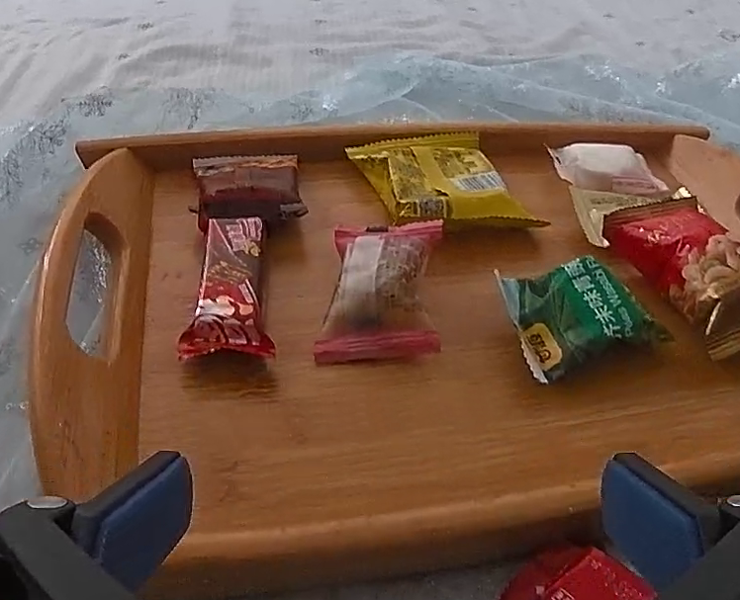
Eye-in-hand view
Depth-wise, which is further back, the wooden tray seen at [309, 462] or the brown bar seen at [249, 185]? The brown bar is the farther one.
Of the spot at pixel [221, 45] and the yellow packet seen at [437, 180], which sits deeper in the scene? The spot at pixel [221, 45] is more distant.
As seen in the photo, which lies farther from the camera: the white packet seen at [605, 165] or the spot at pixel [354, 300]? My answer is the white packet seen at [605, 165].
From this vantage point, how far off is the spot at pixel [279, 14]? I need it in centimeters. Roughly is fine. Estimated at 63 centimeters.
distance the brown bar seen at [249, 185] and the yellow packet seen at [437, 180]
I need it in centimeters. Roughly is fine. It comes to 9 centimeters.
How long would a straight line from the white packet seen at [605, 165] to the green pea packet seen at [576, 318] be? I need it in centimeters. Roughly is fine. ~14 centimeters
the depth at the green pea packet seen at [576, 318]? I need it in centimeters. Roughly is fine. Depth: 27 centimeters.
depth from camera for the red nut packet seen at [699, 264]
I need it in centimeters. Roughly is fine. I'd say 29 centimeters.
